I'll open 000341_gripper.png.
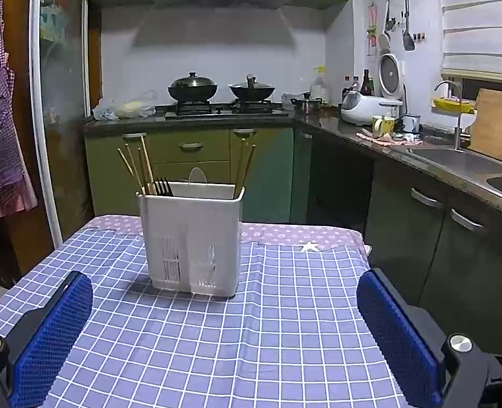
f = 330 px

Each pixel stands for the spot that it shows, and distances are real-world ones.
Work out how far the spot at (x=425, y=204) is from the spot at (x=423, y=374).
Around 36.2 inches

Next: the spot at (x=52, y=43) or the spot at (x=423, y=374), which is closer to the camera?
The spot at (x=423, y=374)

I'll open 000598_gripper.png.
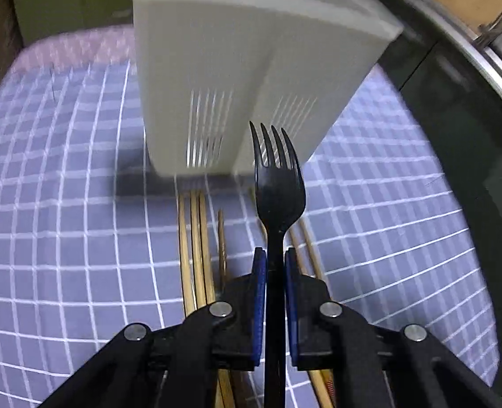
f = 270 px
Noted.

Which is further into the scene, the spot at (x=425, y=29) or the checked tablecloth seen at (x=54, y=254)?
The spot at (x=425, y=29)

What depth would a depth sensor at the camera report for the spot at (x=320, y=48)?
Around 5.0 inches

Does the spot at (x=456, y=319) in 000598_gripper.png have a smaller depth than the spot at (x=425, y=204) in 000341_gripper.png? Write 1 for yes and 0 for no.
1

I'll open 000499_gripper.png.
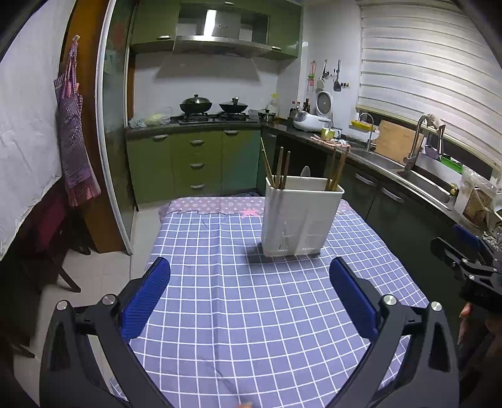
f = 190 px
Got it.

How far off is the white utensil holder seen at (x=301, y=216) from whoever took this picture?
Around 13.6 inches

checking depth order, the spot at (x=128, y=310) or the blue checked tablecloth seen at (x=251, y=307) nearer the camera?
The spot at (x=128, y=310)

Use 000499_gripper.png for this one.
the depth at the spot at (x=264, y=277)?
Around 13.8 inches

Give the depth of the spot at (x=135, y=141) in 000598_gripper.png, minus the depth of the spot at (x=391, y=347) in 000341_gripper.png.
6.3 inches

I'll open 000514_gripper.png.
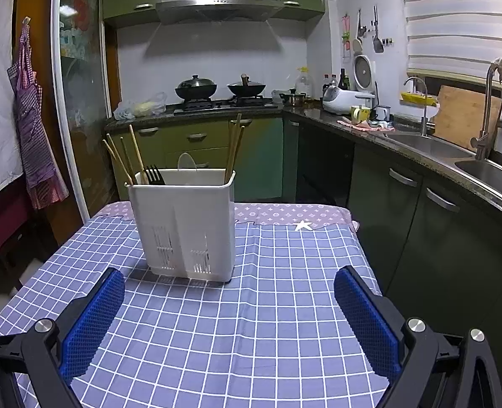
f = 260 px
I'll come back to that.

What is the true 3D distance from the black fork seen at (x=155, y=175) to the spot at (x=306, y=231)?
Around 11.8 inches

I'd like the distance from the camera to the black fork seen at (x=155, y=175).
Around 14.4 inches

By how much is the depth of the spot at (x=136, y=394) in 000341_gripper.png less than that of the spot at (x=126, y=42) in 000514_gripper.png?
56.3 inches

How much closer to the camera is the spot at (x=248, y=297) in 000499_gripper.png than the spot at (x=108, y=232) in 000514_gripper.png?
7.5 inches

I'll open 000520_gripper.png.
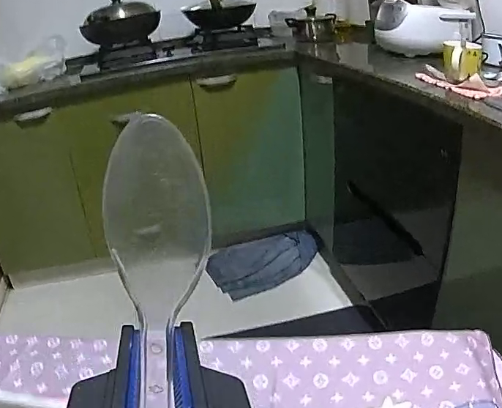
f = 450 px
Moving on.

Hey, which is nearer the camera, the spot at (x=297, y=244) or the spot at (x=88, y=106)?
The spot at (x=88, y=106)

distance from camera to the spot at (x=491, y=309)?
Around 31.6 inches

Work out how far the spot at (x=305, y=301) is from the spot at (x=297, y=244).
Around 12.9 inches

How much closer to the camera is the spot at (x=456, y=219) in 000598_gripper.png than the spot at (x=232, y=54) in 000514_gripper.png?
66.5 inches

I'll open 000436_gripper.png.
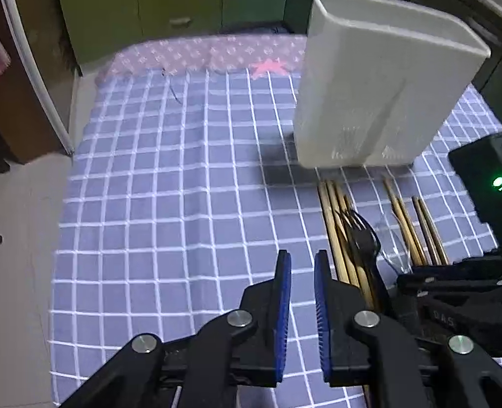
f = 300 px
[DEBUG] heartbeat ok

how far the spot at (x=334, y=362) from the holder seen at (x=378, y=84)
Around 7.7 inches

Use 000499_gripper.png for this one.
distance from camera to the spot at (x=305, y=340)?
Around 9.2 inches

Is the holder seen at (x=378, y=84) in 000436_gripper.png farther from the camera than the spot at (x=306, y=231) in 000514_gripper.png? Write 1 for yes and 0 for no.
0

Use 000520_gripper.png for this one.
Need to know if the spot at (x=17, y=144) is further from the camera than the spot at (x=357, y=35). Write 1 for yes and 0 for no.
0

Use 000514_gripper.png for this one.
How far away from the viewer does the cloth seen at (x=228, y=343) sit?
Around 10.9 inches

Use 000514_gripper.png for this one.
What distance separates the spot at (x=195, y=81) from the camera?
Around 68.8 inches

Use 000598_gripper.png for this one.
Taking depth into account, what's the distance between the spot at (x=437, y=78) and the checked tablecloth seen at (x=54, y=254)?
Around 35.3 inches

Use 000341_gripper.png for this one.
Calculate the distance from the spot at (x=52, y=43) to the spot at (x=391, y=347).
Around 67.9 inches

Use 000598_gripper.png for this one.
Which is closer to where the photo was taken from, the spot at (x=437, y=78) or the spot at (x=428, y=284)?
The spot at (x=428, y=284)

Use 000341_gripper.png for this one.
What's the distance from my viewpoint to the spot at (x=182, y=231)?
Around 17.3 inches

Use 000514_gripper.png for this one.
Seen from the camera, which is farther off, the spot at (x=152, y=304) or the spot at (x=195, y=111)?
The spot at (x=195, y=111)

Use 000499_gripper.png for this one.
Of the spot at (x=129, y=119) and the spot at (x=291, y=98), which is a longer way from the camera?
The spot at (x=291, y=98)

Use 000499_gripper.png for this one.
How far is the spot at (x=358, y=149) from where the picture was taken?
Around 46.9 inches

